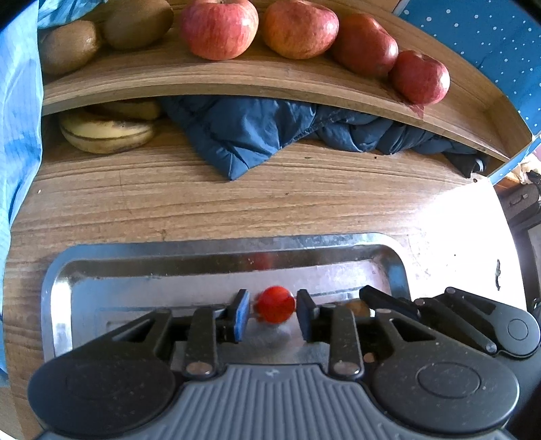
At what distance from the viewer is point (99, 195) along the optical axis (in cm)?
17.1

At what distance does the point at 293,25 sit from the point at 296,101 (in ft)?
0.22

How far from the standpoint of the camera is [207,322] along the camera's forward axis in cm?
8.3

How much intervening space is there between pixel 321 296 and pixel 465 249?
0.722 ft

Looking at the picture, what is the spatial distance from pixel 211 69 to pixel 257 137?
7.0 centimetres

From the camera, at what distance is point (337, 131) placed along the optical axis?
9.04 inches

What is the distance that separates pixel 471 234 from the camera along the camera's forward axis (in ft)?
0.85

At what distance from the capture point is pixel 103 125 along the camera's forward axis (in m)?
0.16

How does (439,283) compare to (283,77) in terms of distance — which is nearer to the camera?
(283,77)

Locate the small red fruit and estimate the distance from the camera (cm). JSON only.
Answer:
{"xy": [275, 303], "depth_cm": 15.8}

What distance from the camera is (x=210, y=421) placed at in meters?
0.04

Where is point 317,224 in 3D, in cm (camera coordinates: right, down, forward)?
(3.9, -0.7, 21.0)

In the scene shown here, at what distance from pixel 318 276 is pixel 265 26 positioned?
214 millimetres

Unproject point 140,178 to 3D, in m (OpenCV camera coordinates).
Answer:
(-0.111, -0.045, 0.186)

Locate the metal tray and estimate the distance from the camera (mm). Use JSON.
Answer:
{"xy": [216, 252], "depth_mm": 164}

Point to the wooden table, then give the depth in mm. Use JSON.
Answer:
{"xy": [449, 216], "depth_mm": 259}

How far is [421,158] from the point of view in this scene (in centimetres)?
28.5

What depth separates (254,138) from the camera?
19.8 cm

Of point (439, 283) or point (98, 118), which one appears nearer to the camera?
point (98, 118)

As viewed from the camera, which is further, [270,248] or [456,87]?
[456,87]
